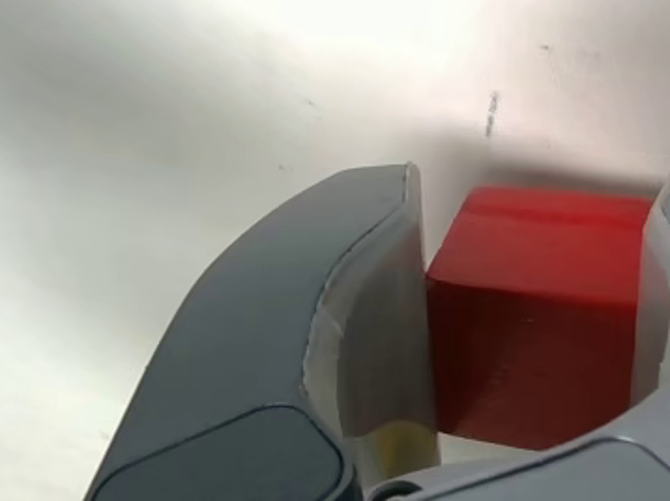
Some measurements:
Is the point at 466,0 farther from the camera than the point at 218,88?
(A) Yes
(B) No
B
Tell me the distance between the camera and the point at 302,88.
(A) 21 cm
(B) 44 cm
A
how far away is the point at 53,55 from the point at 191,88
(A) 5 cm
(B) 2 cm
A
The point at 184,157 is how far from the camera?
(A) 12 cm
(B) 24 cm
B
